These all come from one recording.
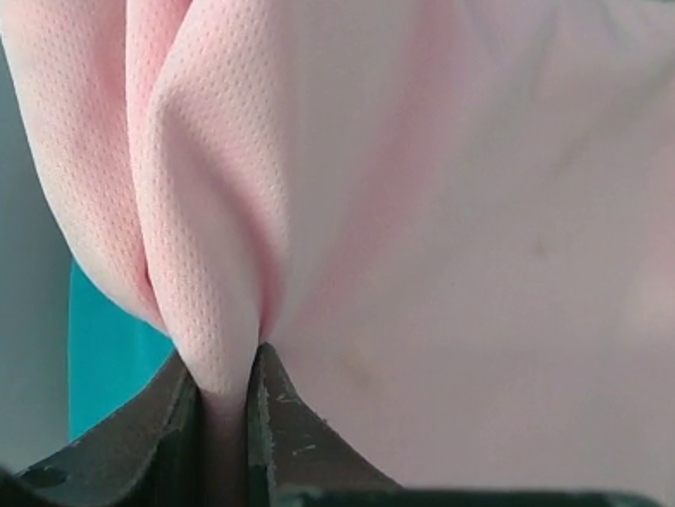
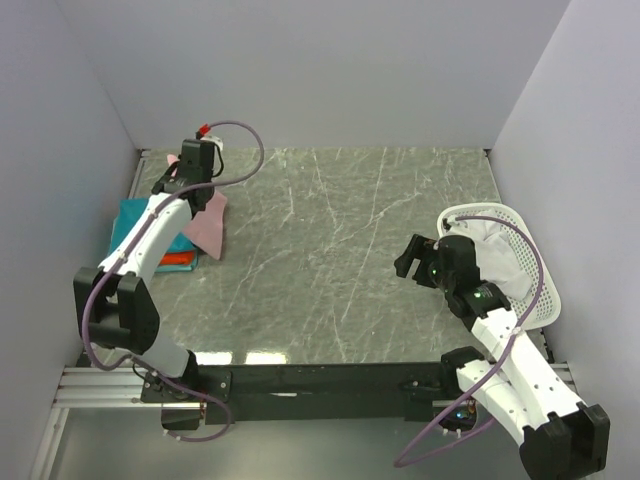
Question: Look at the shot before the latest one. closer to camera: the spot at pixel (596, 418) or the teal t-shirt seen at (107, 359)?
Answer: the spot at pixel (596, 418)

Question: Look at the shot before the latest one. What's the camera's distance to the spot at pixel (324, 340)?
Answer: 169mm

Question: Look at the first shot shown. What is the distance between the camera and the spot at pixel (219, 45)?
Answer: 119mm

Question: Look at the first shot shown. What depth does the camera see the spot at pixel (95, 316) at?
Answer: 341mm

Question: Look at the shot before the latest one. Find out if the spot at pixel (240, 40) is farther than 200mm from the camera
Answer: no

